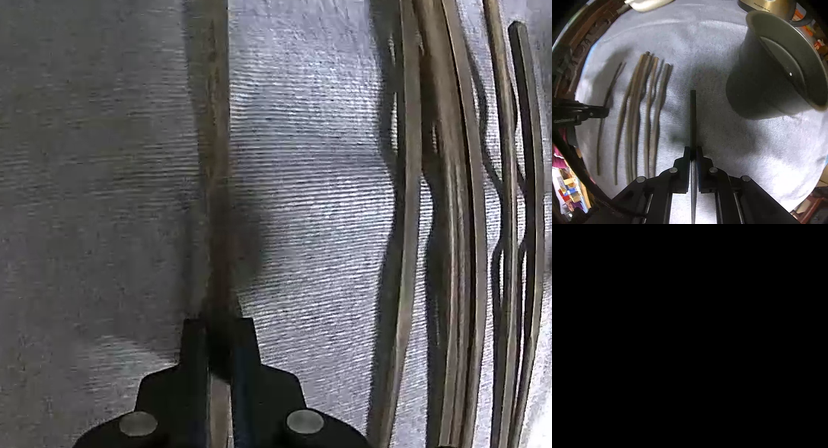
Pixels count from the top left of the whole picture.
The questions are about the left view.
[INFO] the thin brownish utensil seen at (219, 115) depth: 10.3 cm
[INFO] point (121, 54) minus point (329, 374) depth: -3.0 cm
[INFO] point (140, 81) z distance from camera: 9.6 cm
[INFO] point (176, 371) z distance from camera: 9.2 cm
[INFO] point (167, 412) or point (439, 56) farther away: Point (439, 56)
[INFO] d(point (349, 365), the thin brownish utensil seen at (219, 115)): 7.5 cm
